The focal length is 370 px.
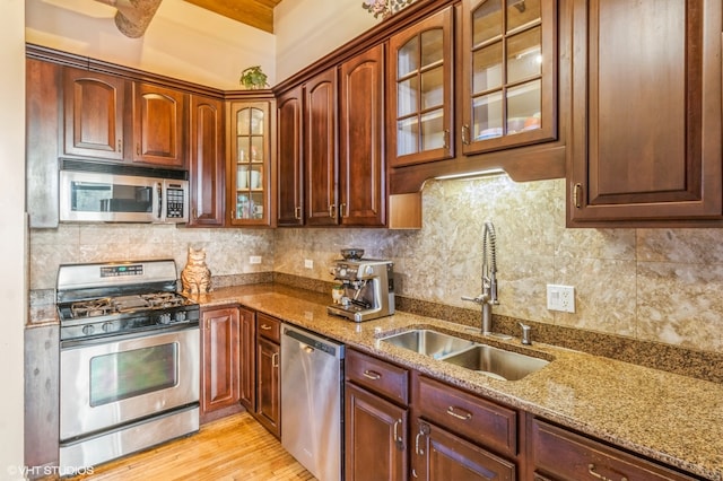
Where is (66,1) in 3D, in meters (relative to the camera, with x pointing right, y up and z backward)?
(-2.15, 1.74, -2.72)

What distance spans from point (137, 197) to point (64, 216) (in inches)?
17.0

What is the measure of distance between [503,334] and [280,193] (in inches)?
78.6

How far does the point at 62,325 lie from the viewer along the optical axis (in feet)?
7.09

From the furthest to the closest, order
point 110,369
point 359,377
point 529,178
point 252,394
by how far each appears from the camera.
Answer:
point 252,394 > point 110,369 > point 359,377 > point 529,178

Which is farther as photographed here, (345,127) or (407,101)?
(345,127)

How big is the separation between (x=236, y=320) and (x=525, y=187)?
2180 mm

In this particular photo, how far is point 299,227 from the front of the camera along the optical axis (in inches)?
112

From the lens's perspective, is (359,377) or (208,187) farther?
(208,187)

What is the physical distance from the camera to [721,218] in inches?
41.4

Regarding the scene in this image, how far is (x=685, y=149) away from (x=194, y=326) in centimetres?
275

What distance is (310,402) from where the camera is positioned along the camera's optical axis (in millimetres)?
2129

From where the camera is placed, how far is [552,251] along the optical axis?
172 cm

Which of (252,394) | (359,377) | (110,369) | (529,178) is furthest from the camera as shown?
(252,394)

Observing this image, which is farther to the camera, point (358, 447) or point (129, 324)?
point (129, 324)

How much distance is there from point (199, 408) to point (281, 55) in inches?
129

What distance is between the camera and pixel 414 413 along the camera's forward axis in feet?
5.21

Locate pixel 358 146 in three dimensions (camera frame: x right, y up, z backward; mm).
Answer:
(-17, 575, -2277)

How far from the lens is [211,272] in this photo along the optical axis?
3.34 m

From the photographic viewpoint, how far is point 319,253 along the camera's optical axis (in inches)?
126

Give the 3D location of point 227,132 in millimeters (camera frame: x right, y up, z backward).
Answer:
(-1104, 890, -3082)

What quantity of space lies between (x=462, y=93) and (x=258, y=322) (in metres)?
1.97

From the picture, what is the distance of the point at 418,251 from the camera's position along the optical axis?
2.34m
